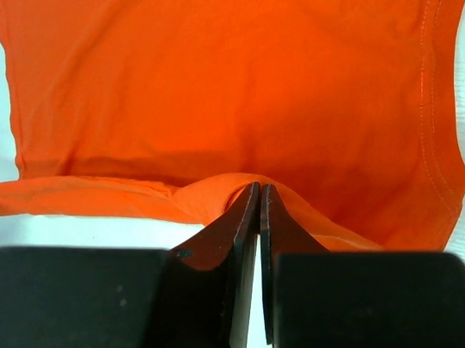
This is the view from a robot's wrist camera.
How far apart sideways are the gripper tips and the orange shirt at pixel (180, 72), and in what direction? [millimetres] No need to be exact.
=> 99 mm to the left.
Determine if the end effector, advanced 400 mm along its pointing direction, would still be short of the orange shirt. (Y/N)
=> N.
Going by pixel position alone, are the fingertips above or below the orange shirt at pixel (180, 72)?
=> Below.
